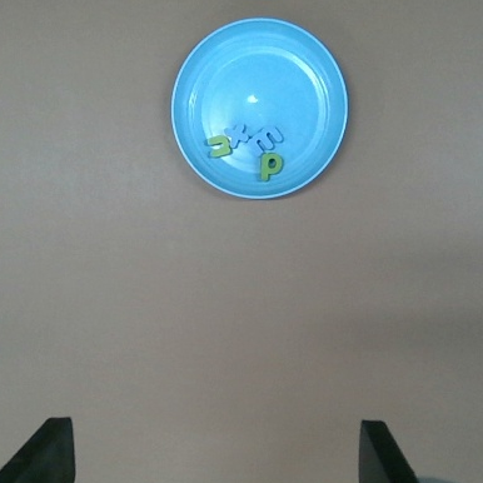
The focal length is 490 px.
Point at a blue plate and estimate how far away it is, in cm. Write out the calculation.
Pixel: (260, 99)
Endpoints: (196, 171), (323, 45)
Apparent span = √((323 − 196)² + (171 − 45)²) = 179 px
Physical span ≈ 20.0 cm
Distance = focal length × physical span / apparent span = 490 × 20.0 / 179 = 54.7 cm
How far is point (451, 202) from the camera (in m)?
0.572
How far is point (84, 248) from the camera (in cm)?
60.5
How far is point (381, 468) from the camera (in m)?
0.124
